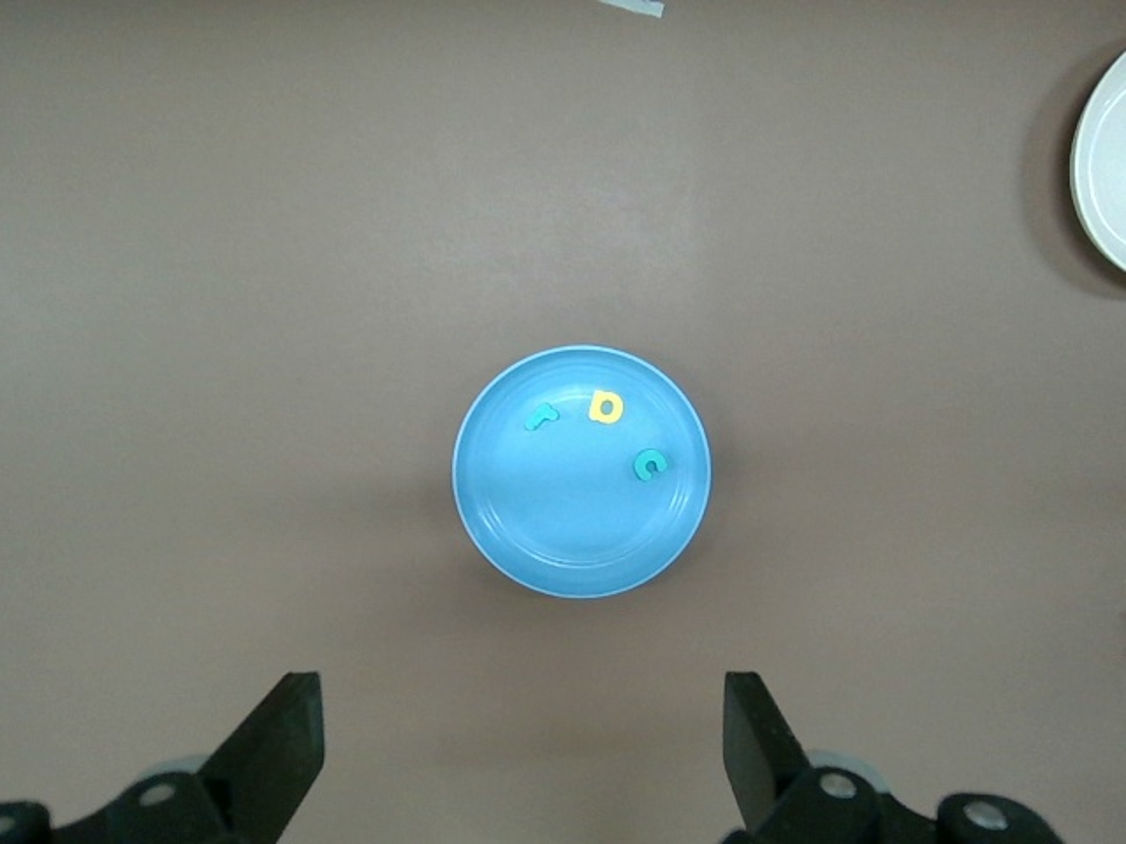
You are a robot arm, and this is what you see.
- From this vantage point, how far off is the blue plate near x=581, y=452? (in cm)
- approximately 53.9 cm
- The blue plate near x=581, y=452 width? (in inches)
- approximately 7.8 in
